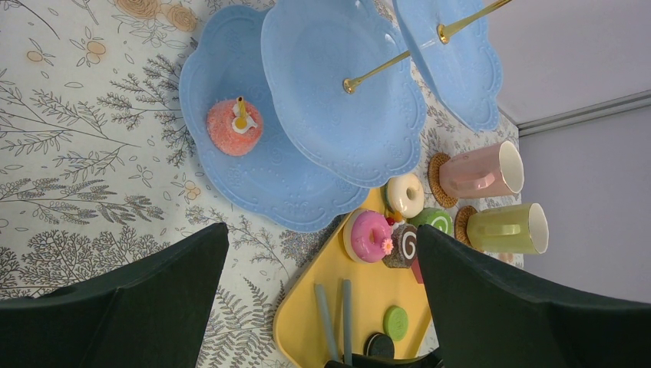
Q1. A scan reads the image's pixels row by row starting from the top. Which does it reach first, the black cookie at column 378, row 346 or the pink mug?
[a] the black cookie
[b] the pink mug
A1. b

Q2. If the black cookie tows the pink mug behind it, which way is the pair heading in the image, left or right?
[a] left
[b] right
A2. a

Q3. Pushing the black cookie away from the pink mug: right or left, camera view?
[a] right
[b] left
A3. b

